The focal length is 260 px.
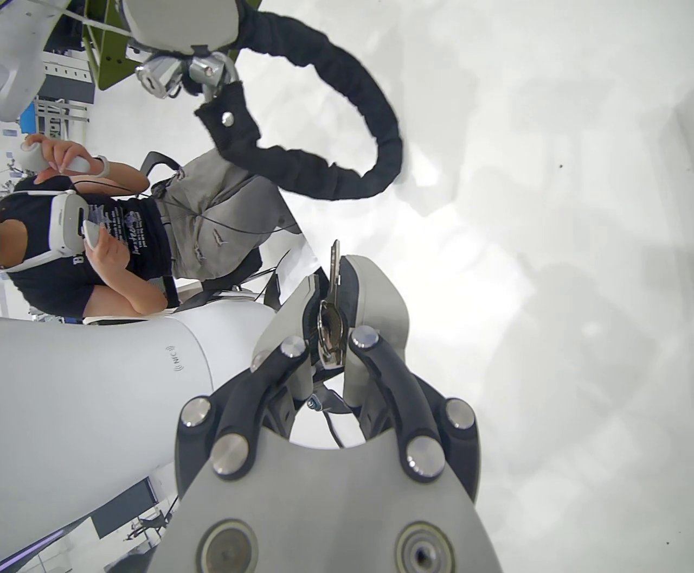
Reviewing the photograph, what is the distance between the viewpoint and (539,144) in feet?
0.75

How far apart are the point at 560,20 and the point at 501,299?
0.27 meters

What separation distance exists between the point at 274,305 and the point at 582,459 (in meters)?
0.92

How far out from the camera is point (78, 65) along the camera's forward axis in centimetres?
363.0

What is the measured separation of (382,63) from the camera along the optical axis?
0.31m

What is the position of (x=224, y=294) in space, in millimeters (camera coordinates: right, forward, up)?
(-426, 989, -66)

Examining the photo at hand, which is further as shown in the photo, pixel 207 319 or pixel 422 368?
pixel 207 319

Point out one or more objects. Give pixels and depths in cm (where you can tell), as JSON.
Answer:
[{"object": "black sleeved cable", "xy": [347, 179]}, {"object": "key", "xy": [333, 304], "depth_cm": 11.4}]

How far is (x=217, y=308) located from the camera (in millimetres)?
458

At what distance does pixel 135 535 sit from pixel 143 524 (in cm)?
15.2

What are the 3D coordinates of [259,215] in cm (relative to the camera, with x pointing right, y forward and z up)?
(-22.4, 75.8, 18.2)

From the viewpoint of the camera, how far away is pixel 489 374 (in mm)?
292

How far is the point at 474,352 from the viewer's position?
30.1 cm

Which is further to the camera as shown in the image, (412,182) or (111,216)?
(111,216)

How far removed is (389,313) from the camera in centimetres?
9.4

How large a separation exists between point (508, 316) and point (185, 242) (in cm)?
89.7

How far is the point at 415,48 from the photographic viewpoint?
11.20 inches

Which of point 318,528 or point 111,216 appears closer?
point 318,528
